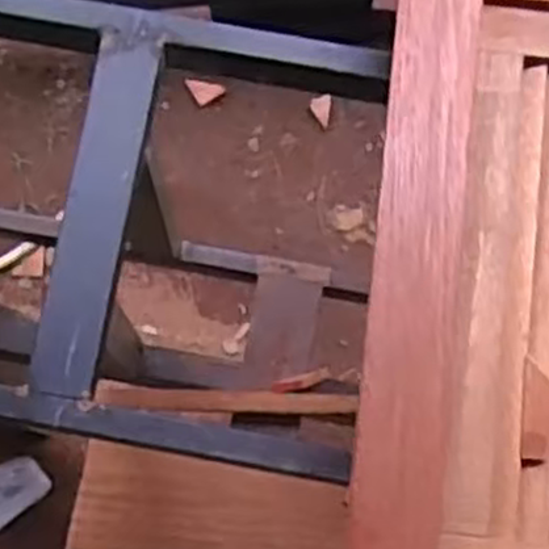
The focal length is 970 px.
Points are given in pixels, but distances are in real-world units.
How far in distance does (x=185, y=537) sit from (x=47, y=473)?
767 mm

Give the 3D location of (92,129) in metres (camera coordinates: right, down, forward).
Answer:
(-0.163, -0.129, 0.863)

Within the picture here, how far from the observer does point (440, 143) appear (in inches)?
29.08

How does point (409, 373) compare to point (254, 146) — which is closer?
point (409, 373)

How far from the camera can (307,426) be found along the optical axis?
4.081 feet

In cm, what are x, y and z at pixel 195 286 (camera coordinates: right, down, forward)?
(-16.1, 2.5, 195.3)

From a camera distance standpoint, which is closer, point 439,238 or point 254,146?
point 439,238

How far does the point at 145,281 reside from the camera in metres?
1.96

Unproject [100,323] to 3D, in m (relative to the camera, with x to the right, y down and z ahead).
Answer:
(-0.154, 0.043, 0.846)

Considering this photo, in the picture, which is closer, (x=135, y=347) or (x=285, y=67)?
(x=285, y=67)

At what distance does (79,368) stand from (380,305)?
0.915 feet

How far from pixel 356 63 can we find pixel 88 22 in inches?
9.70

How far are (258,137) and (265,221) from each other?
177 mm

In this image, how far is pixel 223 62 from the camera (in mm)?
903

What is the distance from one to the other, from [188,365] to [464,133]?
680mm

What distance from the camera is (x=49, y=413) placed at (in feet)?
2.70

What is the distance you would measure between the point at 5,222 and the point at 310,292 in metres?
0.41

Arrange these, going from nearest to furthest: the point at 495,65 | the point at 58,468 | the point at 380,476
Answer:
the point at 380,476 < the point at 495,65 < the point at 58,468

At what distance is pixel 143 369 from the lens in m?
1.29

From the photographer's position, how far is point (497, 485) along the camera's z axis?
2.349ft

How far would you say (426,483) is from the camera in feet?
2.28

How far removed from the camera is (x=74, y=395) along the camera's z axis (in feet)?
2.72

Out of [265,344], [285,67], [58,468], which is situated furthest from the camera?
[58,468]
